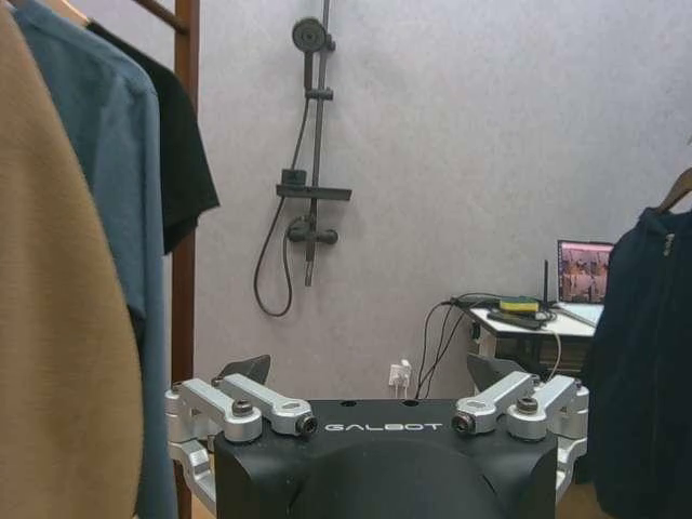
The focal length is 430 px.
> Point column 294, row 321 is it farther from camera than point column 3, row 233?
yes
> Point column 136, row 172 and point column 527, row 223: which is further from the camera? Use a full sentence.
Given point column 136, row 172 and point column 527, row 223, the farther one from the lens is point column 527, row 223.
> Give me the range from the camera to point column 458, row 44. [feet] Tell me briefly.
The depth at point column 458, row 44 is 5.4 ft.
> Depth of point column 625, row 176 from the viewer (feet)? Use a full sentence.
The z-distance from the camera to point column 625, row 176 is 5.6 ft.
